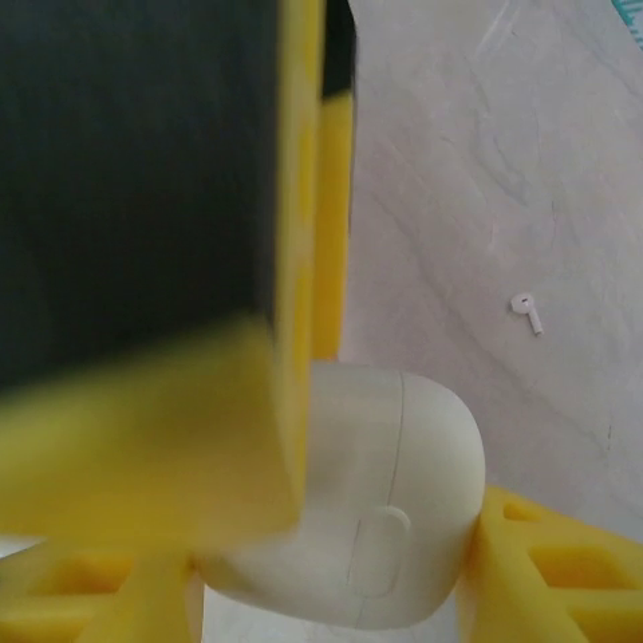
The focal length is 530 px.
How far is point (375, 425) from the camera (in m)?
0.074
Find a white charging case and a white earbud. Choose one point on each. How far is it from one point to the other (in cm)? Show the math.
White charging case: pixel (370, 561), depth ≈ 7.3 cm
White earbud: pixel (521, 304), depth ≈ 38.3 cm
Gap in the image plane ≈ 14.7 cm
Depth gap = 38.3 - 7.3 = 31.0 cm
Distance = √(gap in the image plane² + depth gap²) = √(14.7² + 31.0²) = 34.3 cm
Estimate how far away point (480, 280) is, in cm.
39.0
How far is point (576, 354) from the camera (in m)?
0.384
